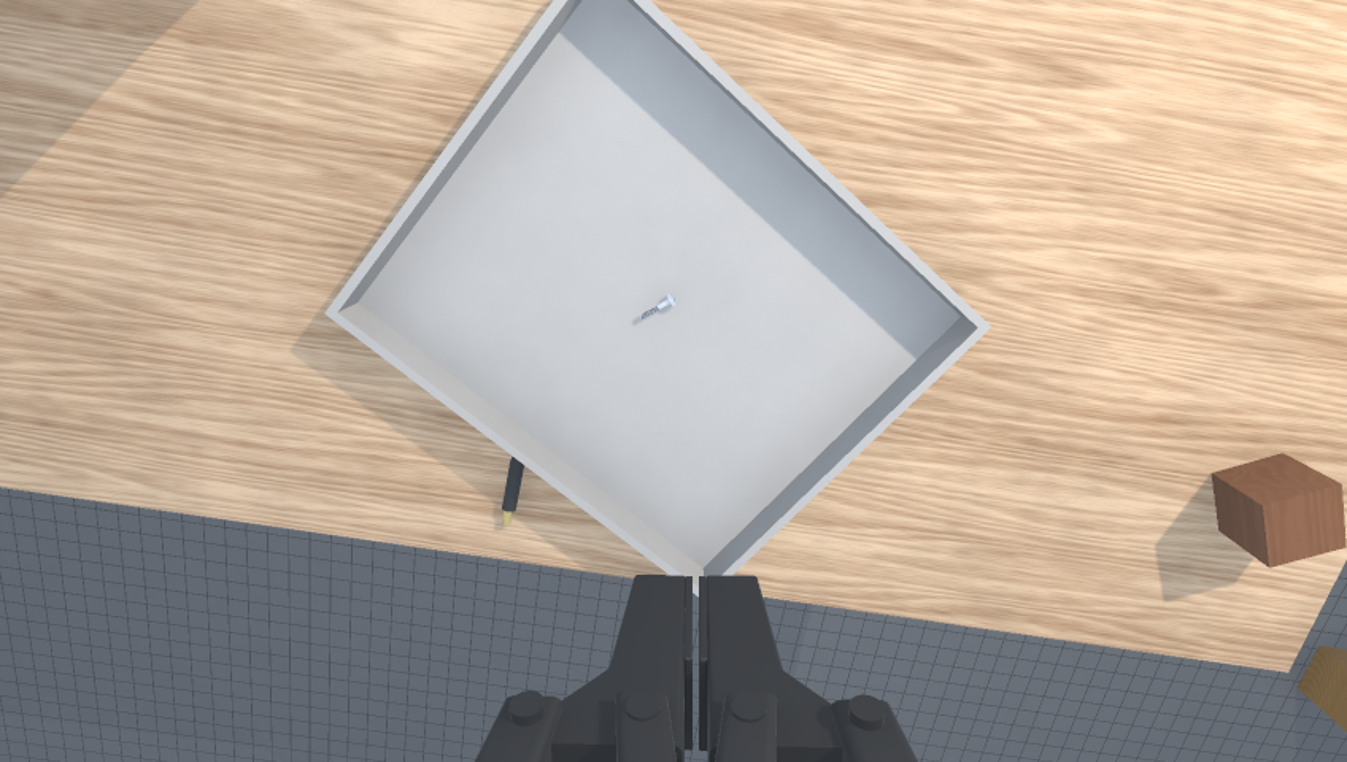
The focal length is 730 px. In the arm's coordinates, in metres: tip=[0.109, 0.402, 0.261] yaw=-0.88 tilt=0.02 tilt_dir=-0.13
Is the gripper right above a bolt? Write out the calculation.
Bolt: at (661, 305)
Where the gripper would land: (687, 292)
Offset right in the image ≈ -0.014 m
Offset up in the image ≈ -0.005 m
Image right, in the arm's axes = (cos(yaw), sin(yaw)) = (cos(-0.88), sin(-0.88)) = (0.637, -0.771)
Image up, in the arm's axes = (-sin(yaw), cos(yaw)) = (0.771, 0.637)
Move = offset right × image right + offset up × image up = -0.014 × (0.637, -0.771) + (-0.005) × (0.771, 0.637) = (-0.013, 0.008) m
Target = tip + move = (0.109, 0.402) + (-0.013, 0.008) = (0.096, 0.410) m
Distance to move = √((-0.013)² + 0.008²) = 0.015 m
Lined up (within 0.02 m)? 0.015 < 0.02, so yes
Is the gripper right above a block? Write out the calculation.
Block: at (1279, 510)
Where the gripper would land: (687, 292)
Offset right in the image ≈ 0.318 m
Offset up in the image ≈ -0.114 m
Image right, in the arm's axes = (cos(yaw), sin(yaw)) = (cos(-0.88), sin(-0.88)) = (0.637, -0.771)
Image up, in the arm's axes = (-sin(yaw), cos(yaw)) = (0.771, 0.637)
Move = offset right × image right + offset up × image up = 0.318 × (0.637, -0.771) + (-0.114) × (0.771, 0.637) = (0.115, -0.318) m
Target = tip + move = (0.109, 0.402) + (0.115, -0.318) = (0.224, 0.084) m
Distance to move = √(0.115² + (-0.318)²) = 0.338 m
Lined up (within 0.02 m)? 0.338 ≥ 0.02, so no
